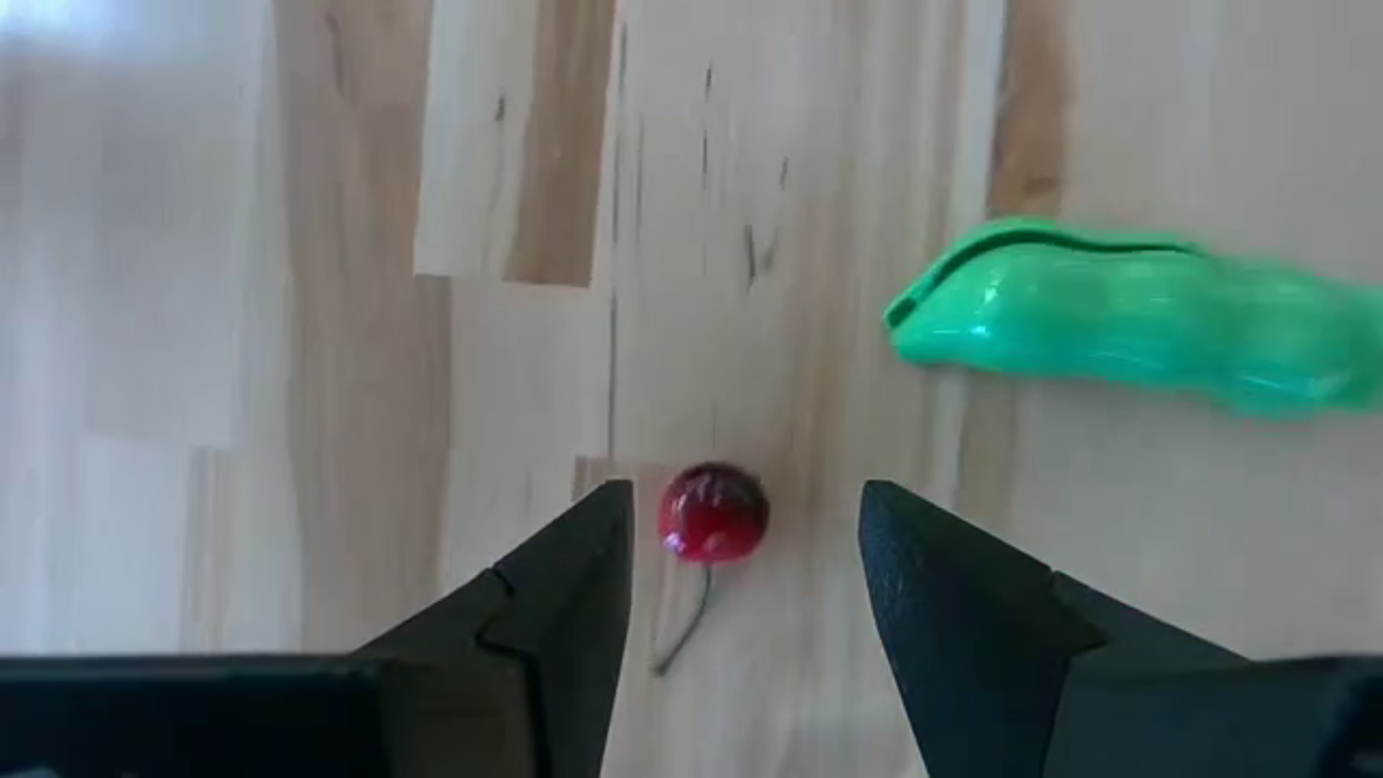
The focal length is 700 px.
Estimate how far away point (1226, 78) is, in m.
0.153
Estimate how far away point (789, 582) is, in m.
0.169
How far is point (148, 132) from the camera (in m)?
0.180
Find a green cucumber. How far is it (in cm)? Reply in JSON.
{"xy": [1137, 336], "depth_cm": 13.2}
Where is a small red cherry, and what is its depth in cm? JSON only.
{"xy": [714, 513], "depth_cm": 15.2}
